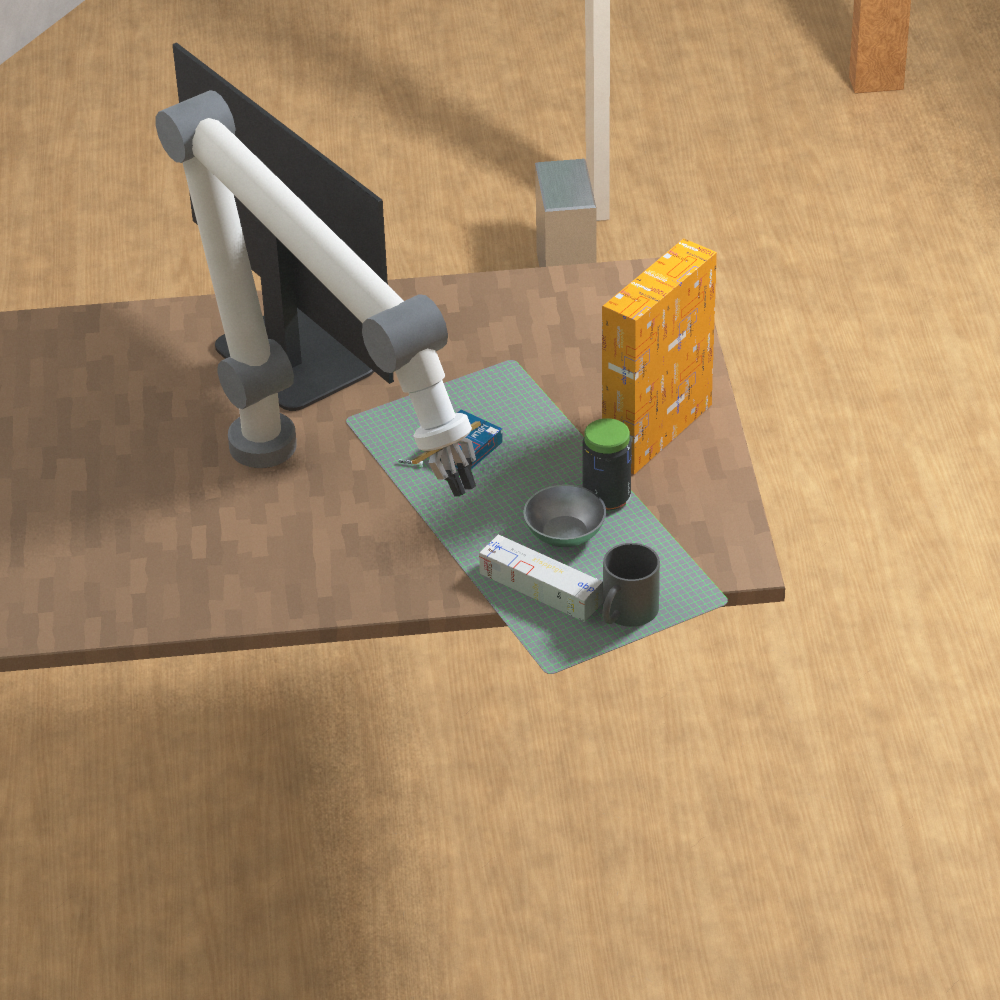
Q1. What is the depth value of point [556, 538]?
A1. That's 3.99 metres.

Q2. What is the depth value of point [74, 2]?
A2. That's 6.69 metres.

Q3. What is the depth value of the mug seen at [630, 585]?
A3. That's 3.86 metres.

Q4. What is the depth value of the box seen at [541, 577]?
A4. That's 3.93 metres.

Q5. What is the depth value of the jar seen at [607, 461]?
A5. That's 4.02 metres.

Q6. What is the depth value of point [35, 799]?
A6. That's 4.81 metres.

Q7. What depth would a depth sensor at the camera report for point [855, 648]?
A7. About 5.04 metres from the camera.

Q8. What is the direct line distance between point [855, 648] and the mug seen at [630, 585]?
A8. I'd say 1.27 metres.

